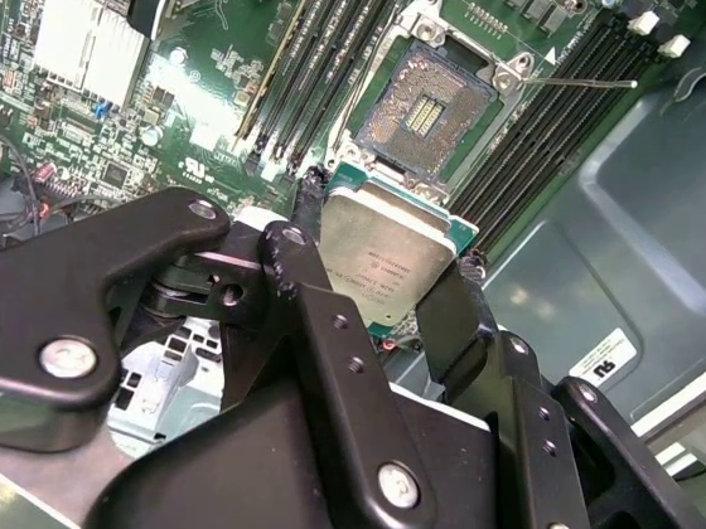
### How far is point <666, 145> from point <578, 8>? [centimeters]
7.6 cm

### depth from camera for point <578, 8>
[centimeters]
23.4 cm

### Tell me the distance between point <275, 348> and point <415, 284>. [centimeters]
7.3 cm

